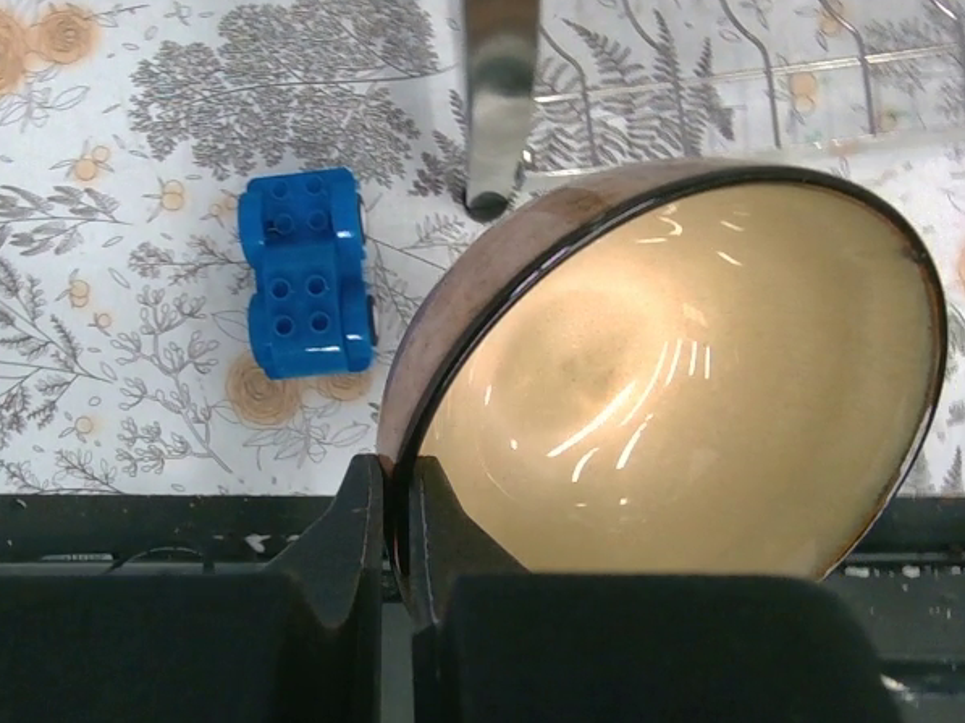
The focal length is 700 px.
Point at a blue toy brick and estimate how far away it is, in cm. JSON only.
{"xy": [299, 228], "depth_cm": 32.2}
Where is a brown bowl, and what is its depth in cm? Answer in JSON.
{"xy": [666, 376], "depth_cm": 19.3}
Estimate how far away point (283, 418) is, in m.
0.35
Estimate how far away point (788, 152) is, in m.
0.33
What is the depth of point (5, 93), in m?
0.35
